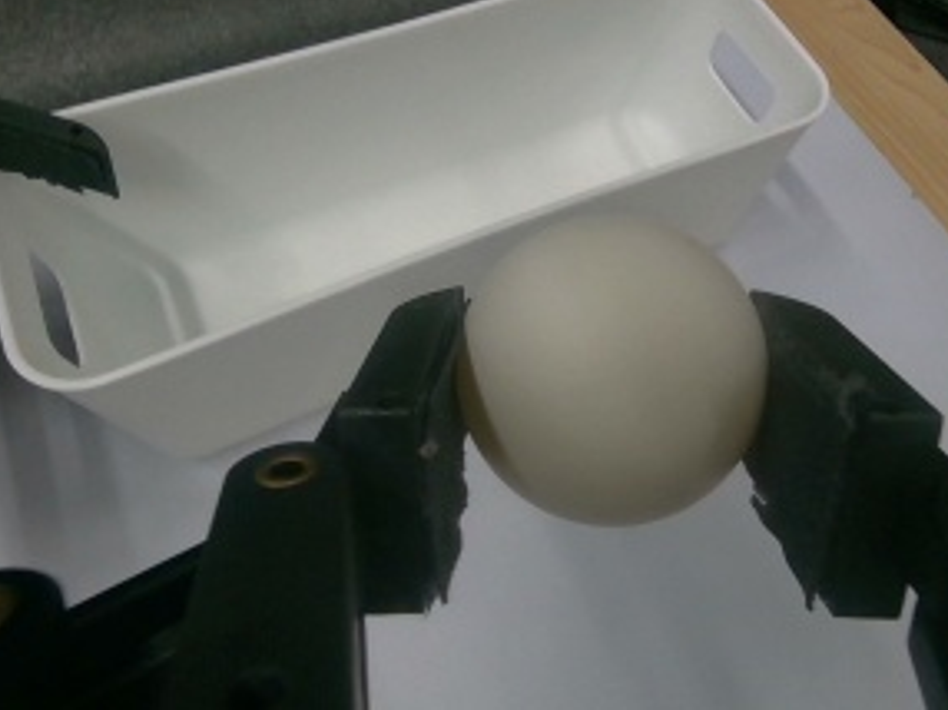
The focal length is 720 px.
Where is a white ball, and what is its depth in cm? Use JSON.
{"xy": [614, 353], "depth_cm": 8.1}
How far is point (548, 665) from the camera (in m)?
0.256
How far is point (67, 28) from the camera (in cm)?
117.4
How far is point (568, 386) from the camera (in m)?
0.081
